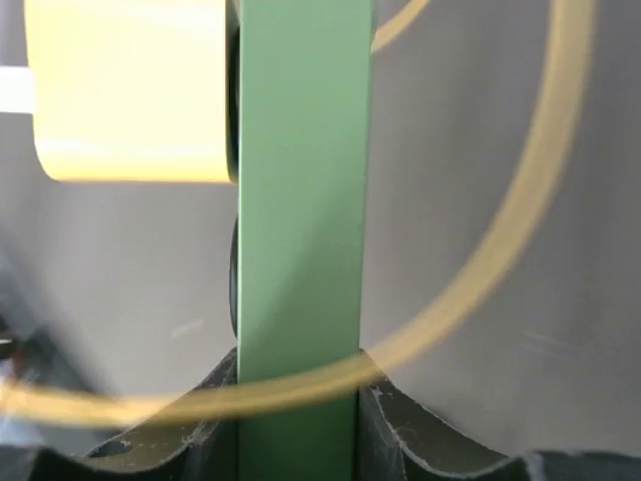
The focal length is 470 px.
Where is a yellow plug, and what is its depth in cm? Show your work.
Pixel: (125, 97)
Opposite edges: (34, 91), (225, 91)
Apparent span = 225 - 34 = 191 px
Real span ~ 3.7 cm
Distance = focal length * real span / apparent span = 470 * 3.7 / 191 = 9.1 cm
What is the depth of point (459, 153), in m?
0.206
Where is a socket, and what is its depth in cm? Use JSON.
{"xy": [298, 216], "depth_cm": 10.3}
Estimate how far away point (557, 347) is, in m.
0.185
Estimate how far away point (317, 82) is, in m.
0.097
